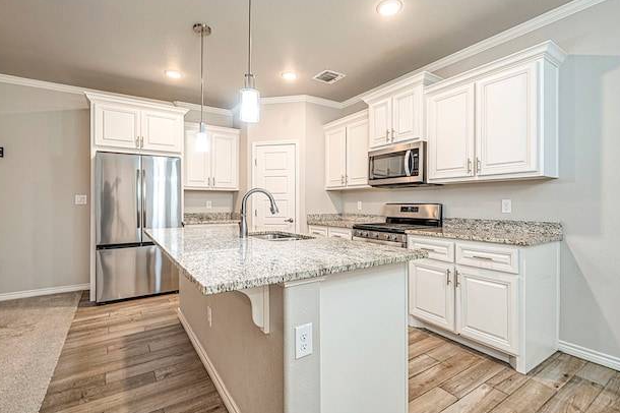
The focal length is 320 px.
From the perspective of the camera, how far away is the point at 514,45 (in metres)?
2.68

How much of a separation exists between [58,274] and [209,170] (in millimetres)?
2228

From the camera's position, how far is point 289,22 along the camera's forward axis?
261 cm

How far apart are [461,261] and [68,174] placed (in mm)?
4529

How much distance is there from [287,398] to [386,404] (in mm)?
618

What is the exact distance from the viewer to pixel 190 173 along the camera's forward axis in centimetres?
446

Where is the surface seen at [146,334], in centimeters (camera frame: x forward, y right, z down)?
(276, -140, 110)

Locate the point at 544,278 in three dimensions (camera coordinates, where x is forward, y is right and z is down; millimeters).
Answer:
(2251, 1683, 515)

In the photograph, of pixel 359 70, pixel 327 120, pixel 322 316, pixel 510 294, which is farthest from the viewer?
pixel 327 120

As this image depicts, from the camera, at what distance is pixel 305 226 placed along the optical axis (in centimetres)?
434

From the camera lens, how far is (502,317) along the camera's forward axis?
2.17 m

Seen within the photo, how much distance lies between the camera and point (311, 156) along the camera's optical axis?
174 inches

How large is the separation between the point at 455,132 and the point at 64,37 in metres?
3.55

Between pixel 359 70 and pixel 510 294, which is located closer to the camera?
pixel 510 294

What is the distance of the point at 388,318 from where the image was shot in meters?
1.53

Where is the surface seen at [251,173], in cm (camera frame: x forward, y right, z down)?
(451, -83, -47)

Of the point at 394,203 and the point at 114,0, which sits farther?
the point at 394,203

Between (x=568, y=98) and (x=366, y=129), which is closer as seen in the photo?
(x=568, y=98)

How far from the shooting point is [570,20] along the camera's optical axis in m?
2.35

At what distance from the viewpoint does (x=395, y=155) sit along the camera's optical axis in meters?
3.28

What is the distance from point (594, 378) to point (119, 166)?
4579 millimetres

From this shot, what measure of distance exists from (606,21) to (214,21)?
2.88 meters

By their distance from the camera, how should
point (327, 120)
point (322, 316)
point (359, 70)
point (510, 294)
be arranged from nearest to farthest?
point (322, 316) → point (510, 294) → point (359, 70) → point (327, 120)
